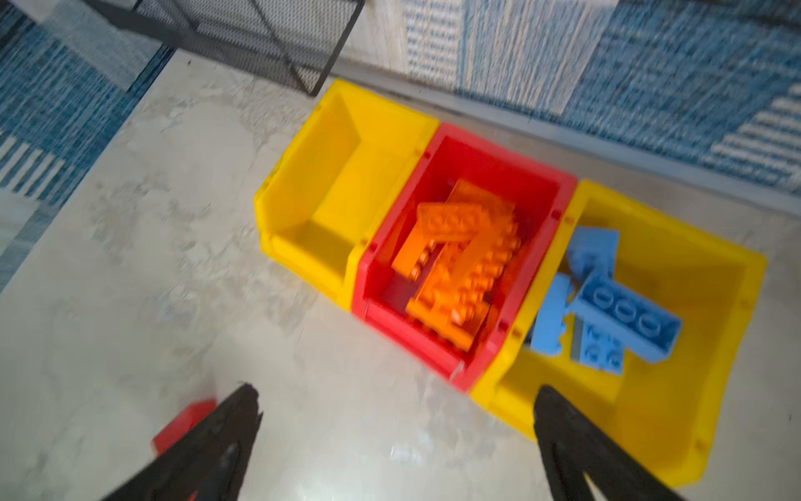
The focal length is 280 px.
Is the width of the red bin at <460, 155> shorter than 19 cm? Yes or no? yes
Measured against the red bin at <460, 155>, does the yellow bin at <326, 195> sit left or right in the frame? left
